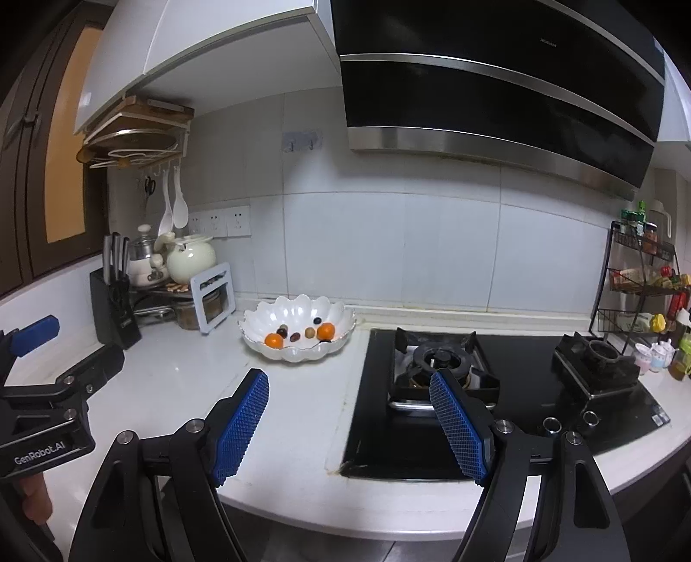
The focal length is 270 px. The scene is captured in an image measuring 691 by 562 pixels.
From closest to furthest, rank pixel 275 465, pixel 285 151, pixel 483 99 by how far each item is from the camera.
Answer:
pixel 275 465, pixel 483 99, pixel 285 151

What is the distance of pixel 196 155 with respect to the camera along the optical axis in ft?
2.324

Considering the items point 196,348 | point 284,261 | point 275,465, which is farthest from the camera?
point 284,261

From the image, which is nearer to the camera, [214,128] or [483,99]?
[483,99]

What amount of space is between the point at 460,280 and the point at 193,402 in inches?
28.01

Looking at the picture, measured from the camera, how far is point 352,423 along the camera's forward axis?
390mm

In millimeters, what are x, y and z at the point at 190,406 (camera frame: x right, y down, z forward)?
(-293, 231, 401)

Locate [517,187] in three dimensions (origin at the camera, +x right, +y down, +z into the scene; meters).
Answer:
(0.460, -0.261, 0.584)

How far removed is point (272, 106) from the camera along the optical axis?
0.629m

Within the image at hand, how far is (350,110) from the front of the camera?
19.38 inches

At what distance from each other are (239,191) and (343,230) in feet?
1.106

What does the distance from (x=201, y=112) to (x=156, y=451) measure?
0.914 m

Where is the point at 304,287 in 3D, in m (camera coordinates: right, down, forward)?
(-0.121, 0.019, 0.782)

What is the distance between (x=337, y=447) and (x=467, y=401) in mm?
336

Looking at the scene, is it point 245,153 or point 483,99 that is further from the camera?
point 245,153

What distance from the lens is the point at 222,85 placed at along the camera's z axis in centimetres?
47.9

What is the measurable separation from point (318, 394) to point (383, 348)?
21.2cm

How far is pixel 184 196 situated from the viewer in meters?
0.758

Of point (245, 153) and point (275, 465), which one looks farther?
point (245, 153)

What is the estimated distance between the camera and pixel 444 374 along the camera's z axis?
106 millimetres

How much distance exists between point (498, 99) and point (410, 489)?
0.729 meters

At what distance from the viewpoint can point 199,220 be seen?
769 millimetres

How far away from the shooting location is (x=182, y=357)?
1.821 feet
